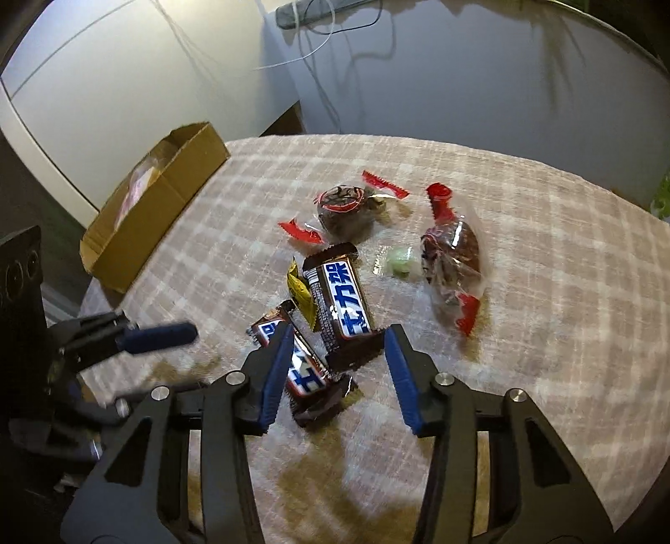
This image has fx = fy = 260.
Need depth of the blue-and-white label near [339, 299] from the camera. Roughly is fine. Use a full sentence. The estimated depth of the blue-and-white label near [339, 299] from the camera is 6 inches.
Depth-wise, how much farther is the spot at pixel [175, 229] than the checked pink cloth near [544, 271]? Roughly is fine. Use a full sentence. The depth offset of the spot at pixel [175, 229] relative to the checked pink cloth near [544, 271] is 6 inches.
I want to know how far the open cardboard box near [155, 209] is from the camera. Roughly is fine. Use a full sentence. The camera is separated from the open cardboard box near [155, 209] by 10 inches.
